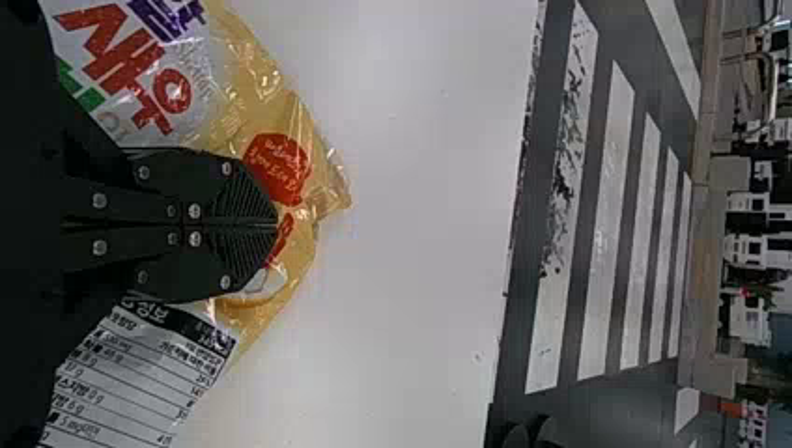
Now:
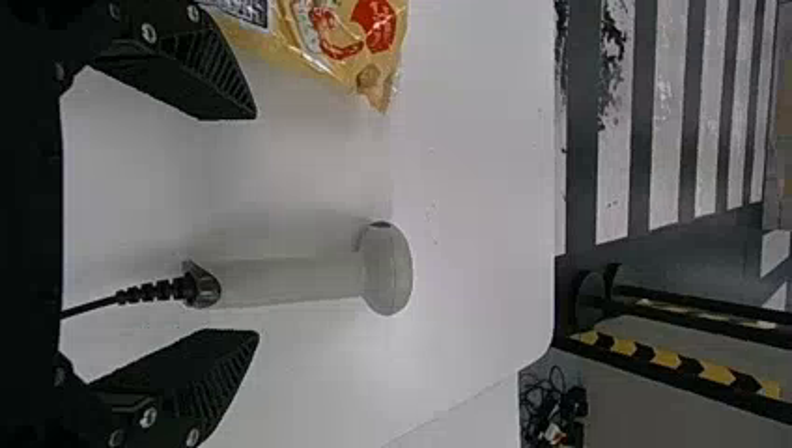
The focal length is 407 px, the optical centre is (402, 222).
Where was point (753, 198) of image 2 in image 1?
[670, 353]
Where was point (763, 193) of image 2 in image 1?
[678, 349]
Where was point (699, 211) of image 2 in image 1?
[624, 364]
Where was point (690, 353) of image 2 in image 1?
out of view
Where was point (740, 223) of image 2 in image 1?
[659, 377]
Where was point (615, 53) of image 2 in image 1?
[562, 206]
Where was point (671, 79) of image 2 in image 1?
[608, 236]
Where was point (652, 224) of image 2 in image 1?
[580, 375]
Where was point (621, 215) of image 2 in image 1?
[552, 364]
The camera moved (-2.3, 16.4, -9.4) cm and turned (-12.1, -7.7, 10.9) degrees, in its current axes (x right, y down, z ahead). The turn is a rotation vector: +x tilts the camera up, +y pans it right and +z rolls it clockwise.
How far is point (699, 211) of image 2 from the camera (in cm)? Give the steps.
Match in image 1: (624, 364)
Lens distortion: small
Without the rotation = (624, 364) rotated by (12.1, 7.7, -10.9) degrees = (706, 231)
Disparity in y = 231 - 211 = 20 px
Pixels from centre = 231 - 222 = 9 px
Depth = (focal length * move down - pixels from centre * move ahead) / disparity = (407 * 16.4 - 9 * (-9.4)) / 20 = (6674.8 - (-84.6)) / 20 = 6759.4 / 20 = 338.0 cm
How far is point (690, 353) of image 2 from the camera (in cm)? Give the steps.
Match in image 1: out of view, so can't triangulate
Depth by eye ~ 188.8 cm
